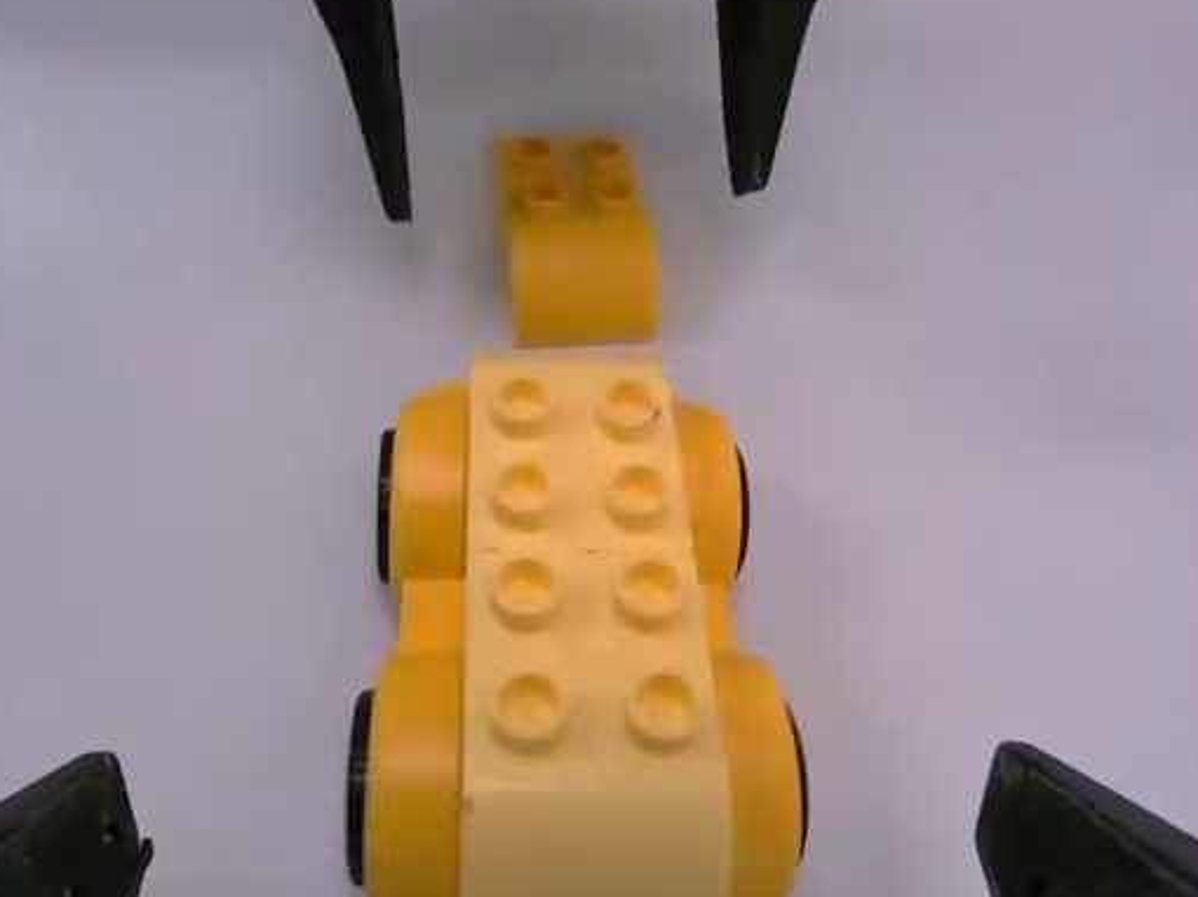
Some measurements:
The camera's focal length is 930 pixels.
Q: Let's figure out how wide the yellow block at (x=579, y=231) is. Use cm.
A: Close to 3.2cm.
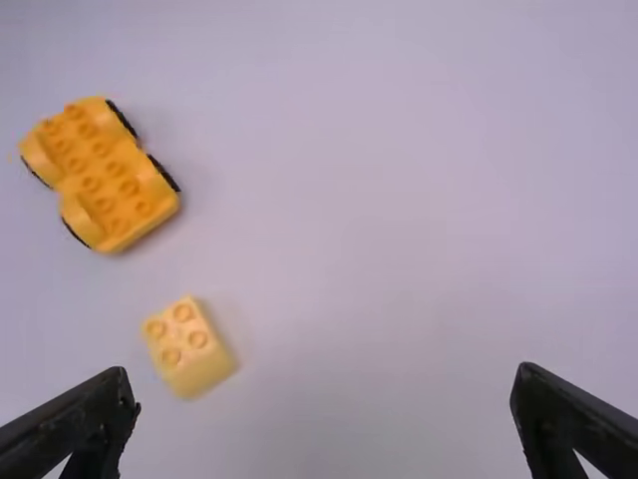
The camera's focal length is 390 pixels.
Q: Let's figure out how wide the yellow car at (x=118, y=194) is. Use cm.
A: Close to 5.2cm.
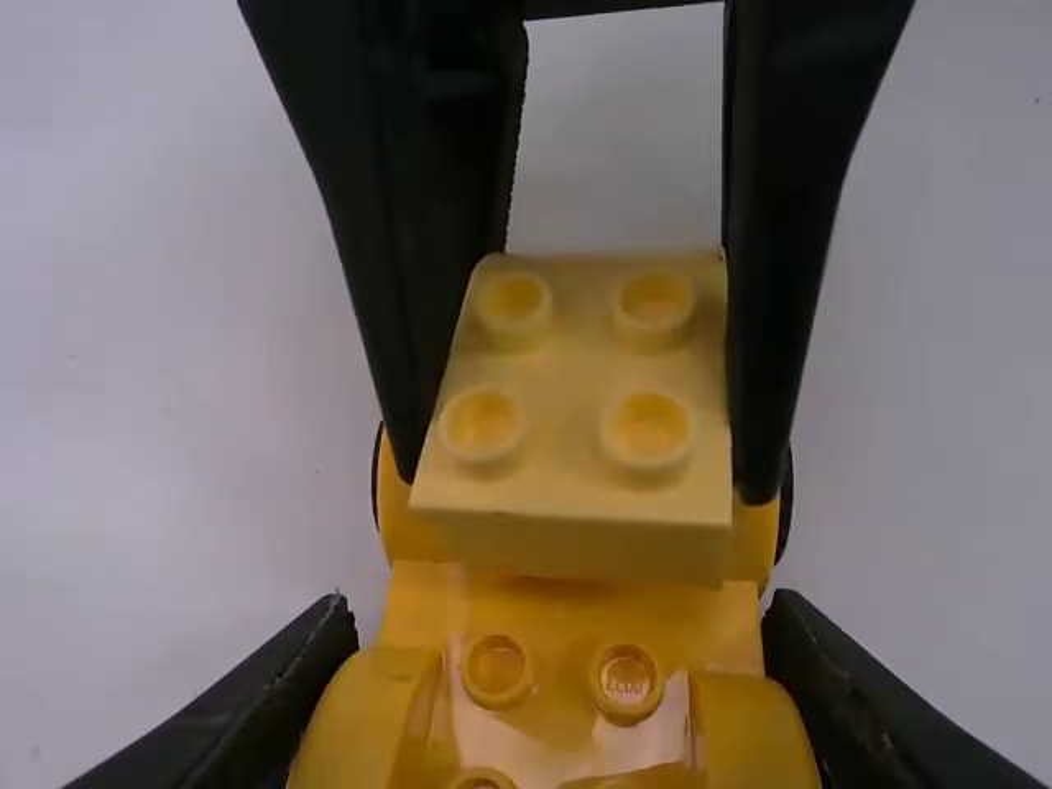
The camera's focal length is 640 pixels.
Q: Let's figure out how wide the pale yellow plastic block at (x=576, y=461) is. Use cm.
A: Close to 3.5cm.
